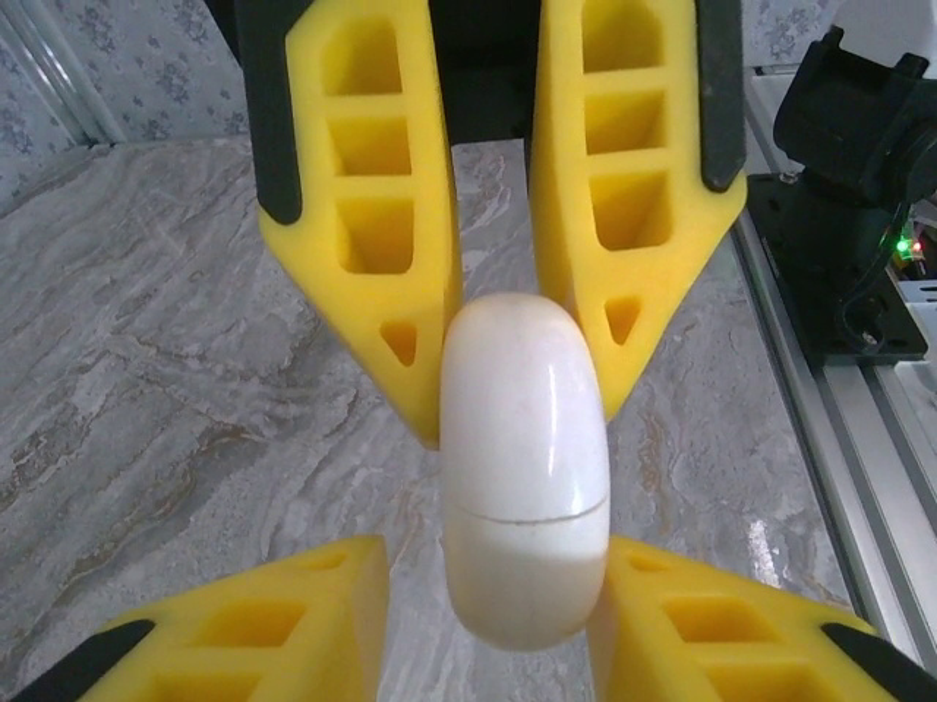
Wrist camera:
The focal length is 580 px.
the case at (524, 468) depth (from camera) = 61 millimeters
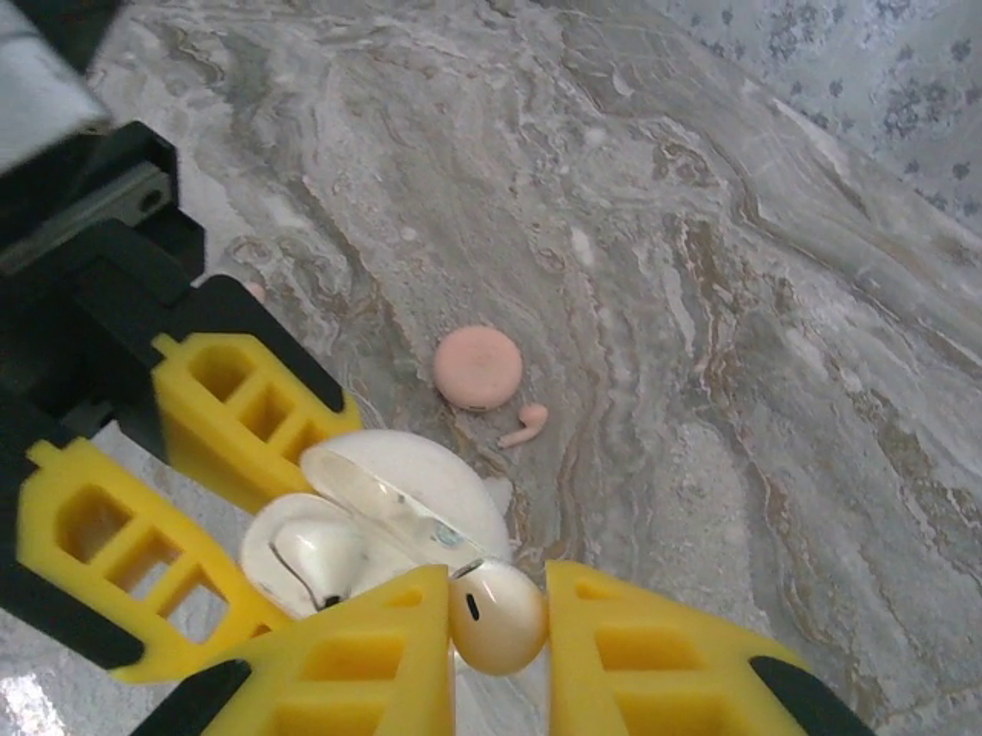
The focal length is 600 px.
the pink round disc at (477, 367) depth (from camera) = 323 millimeters
